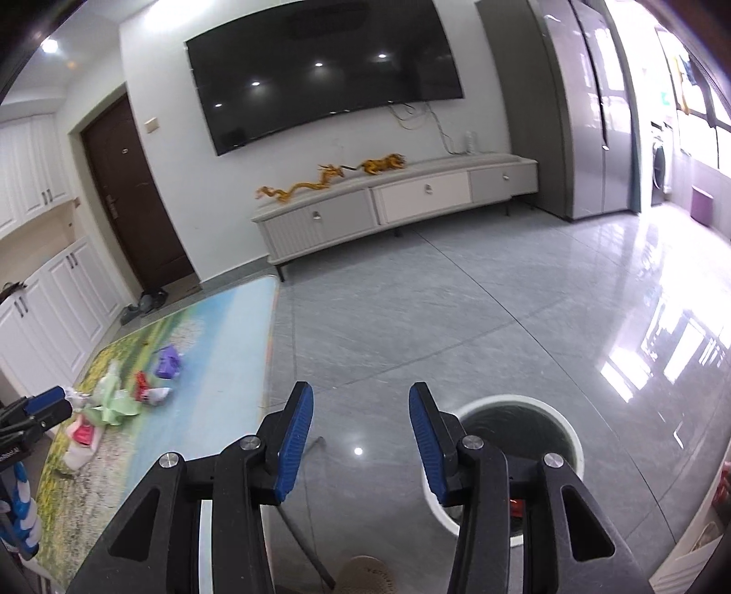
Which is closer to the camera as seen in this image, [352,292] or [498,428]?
[498,428]

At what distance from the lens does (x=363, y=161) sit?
153.0 centimetres

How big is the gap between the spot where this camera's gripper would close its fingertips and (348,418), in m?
0.683

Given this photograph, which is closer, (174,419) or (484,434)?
(174,419)

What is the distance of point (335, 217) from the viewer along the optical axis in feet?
4.683

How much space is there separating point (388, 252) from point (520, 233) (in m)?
0.802

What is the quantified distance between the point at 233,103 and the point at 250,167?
0.435 meters

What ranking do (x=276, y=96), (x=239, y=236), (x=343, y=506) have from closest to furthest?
(x=343, y=506) < (x=276, y=96) < (x=239, y=236)

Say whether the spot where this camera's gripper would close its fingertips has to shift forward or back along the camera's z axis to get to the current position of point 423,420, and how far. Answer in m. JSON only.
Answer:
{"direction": "back", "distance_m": 0.035}

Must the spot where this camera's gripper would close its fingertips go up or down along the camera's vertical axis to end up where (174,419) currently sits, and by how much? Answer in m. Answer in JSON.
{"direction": "down", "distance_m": 0.088}

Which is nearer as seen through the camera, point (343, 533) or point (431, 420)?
point (431, 420)

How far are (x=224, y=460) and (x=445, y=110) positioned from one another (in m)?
2.031

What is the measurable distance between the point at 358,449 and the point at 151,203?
8.304 feet

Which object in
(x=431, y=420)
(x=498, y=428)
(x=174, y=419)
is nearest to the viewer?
(x=431, y=420)

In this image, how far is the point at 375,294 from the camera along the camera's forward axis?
1.234 meters

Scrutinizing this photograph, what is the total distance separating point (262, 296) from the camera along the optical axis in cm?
45.3

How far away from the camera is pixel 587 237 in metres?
1.231

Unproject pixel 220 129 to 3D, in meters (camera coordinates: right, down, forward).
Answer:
(-0.789, -1.060, 1.172)

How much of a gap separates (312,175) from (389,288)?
0.881 meters

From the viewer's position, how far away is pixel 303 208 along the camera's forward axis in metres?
1.356

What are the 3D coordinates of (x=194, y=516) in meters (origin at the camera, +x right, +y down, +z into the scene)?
(-0.046, 0.055, 0.053)

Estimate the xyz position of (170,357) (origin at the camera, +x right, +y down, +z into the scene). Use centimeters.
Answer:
(-27.0, 5.6, 33.0)

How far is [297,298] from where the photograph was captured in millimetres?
1363

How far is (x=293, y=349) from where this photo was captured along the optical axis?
106.4 centimetres

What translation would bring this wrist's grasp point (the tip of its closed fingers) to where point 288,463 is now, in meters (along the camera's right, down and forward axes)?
(-0.023, 0.006, -0.056)

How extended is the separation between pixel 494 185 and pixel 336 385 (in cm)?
151.5

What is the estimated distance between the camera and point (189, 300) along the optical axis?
70.60 inches
